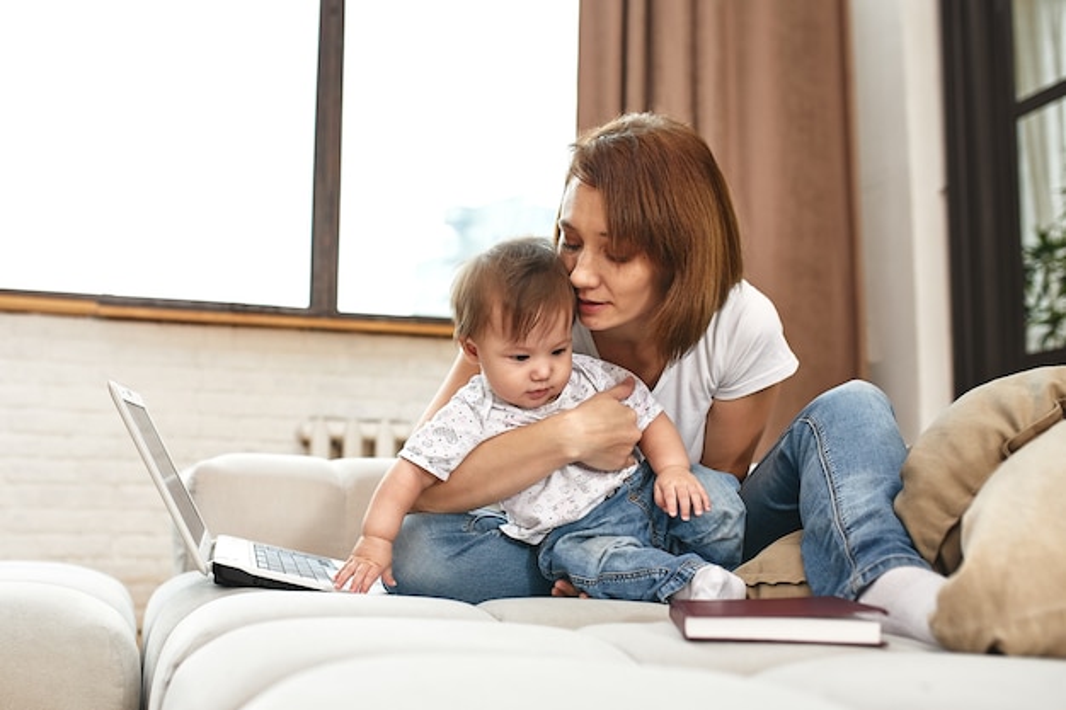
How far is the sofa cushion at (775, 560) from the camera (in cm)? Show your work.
Edge pixels: (737, 572), (805, 572)
Real size ≈ 7.8 cm
Size in pixels = 805 − 737 = 68 px
Focal length ≈ 1180 px
Depth = focal length × real size ÷ size in pixels = 1180 × 7.8 ÷ 68 = 135.4 cm
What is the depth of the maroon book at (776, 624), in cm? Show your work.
Edge pixels: (670, 616), (881, 623)
Real size ≈ 16.3 cm
Size in pixels = √((881 − 670)² + (623 − 616)²) = 211 px
Depth = focal length × real size ÷ size in pixels = 1180 × 16.3 ÷ 211 = 91.2 cm
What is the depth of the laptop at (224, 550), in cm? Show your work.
Edge pixels: (108, 387), (334, 573)
Real size ≈ 37.7 cm
Size in pixels = √((334 − 108)² + (573 − 387)²) = 293 px
Depth = focal length × real size ÷ size in pixels = 1180 × 37.7 ÷ 293 = 151.8 cm
